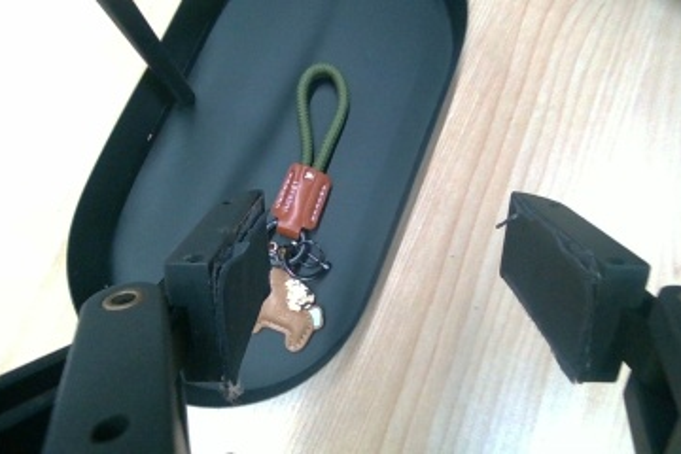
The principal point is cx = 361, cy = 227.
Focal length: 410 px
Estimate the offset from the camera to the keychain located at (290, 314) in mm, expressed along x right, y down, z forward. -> (-39, 48, 225)
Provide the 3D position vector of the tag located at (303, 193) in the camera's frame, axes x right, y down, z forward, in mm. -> (-32, -19, 229)
